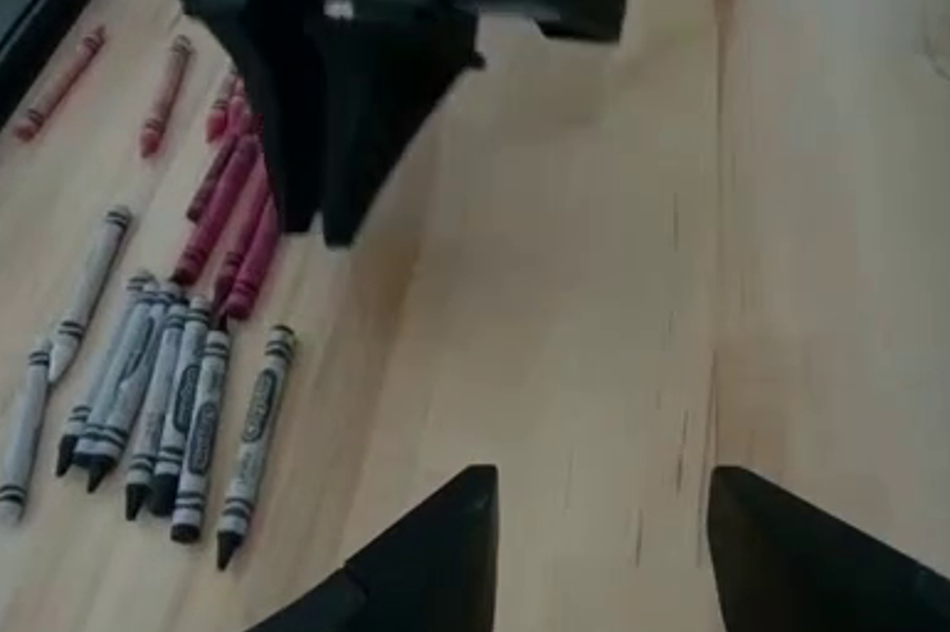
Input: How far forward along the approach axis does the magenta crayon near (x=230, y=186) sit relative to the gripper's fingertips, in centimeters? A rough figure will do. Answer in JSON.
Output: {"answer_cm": 26}
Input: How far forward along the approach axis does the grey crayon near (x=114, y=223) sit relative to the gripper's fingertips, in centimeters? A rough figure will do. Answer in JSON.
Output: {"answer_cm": 26}
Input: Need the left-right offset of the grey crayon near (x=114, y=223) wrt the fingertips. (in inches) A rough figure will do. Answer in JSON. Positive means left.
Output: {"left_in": 8}
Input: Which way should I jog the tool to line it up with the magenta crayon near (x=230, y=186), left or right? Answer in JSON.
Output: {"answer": "left"}
